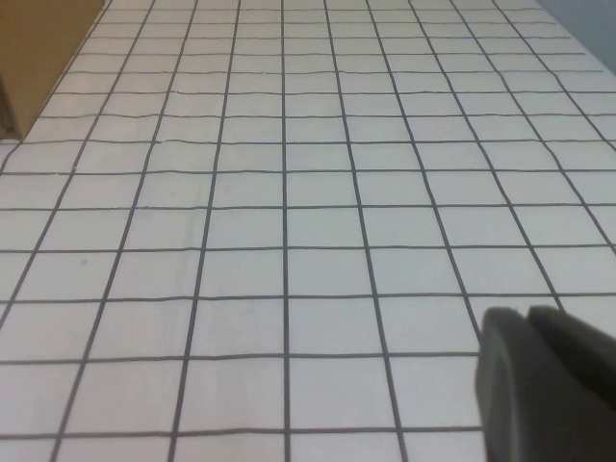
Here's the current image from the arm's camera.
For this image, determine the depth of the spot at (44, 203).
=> ~37.2cm
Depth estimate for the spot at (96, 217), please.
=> ~36.2cm
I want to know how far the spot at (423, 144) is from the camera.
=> ~42.9cm
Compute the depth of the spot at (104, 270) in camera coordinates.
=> ~32.5cm
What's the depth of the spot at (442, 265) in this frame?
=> ~33.0cm
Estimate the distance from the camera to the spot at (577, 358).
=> ~9.2cm
